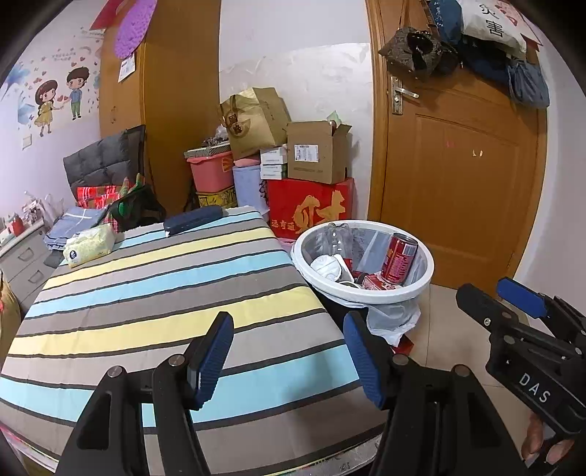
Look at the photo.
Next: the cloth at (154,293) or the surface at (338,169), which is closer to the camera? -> The cloth at (154,293)
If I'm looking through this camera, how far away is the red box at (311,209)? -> 102.5 cm
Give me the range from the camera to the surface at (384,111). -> 76.4 cm
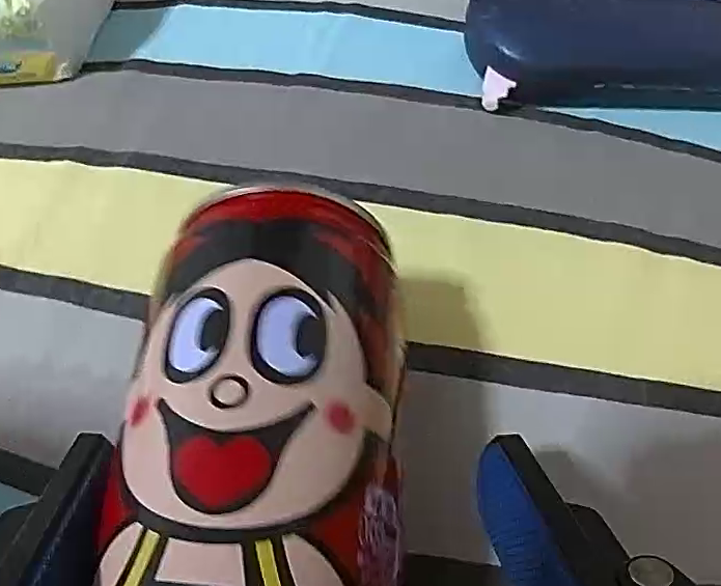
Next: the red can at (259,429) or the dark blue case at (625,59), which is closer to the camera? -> The red can
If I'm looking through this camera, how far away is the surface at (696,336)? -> 15.9 cm
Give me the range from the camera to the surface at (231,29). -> 23.5 cm
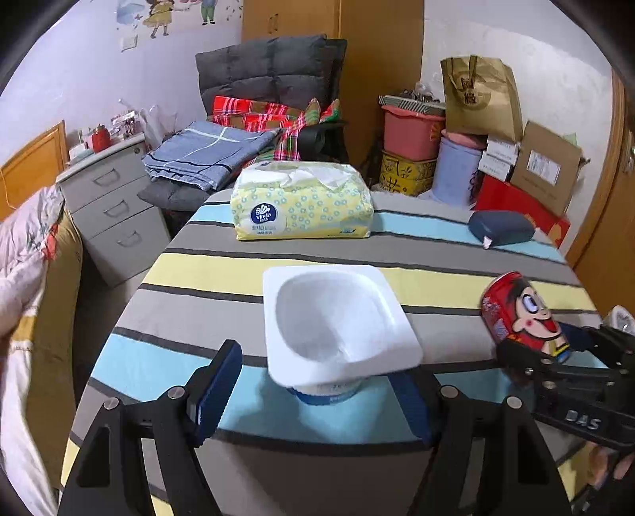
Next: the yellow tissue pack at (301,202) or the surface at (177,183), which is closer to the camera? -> The yellow tissue pack at (301,202)
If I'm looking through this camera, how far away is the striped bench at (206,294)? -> 18.2 cm
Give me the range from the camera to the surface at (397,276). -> 20.5 cm
